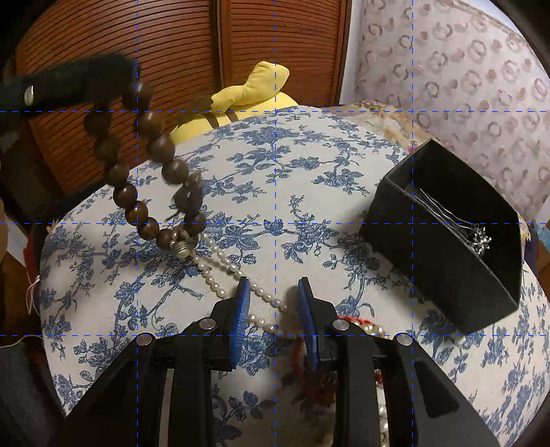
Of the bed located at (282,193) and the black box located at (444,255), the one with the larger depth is the bed.
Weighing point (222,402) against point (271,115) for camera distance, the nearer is point (222,402).
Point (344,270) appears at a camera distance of 13.8cm.
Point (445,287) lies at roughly 10.1cm from the camera.
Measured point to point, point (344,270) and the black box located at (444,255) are 6.9cm apart.
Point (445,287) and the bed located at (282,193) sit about 15.1cm from each other.
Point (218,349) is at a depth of 6.4cm.
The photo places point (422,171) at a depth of 17.7cm.
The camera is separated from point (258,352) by 10.6cm.
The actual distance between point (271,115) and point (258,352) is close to 30.9cm.
